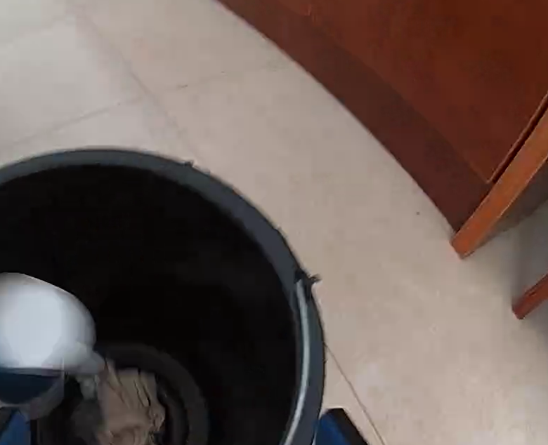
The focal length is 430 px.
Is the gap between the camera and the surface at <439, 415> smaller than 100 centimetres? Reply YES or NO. YES
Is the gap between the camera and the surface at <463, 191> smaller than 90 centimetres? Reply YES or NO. YES
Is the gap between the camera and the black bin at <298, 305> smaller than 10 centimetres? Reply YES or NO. NO
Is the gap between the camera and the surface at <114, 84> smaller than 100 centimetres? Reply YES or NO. YES
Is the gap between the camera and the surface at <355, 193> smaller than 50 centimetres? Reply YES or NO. NO
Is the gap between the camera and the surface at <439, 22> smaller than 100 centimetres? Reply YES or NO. YES
